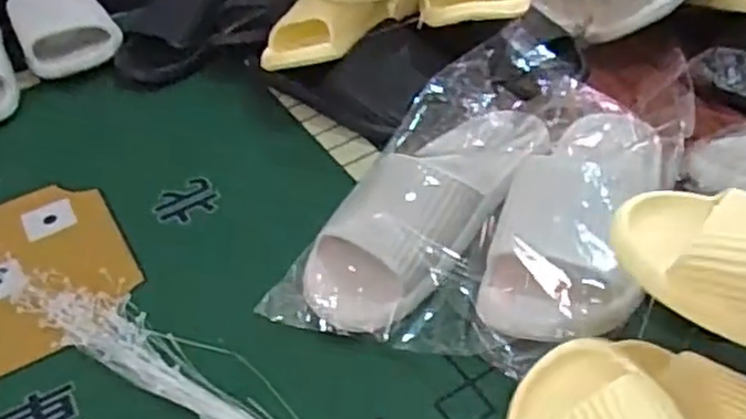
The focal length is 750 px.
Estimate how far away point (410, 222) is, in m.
0.582
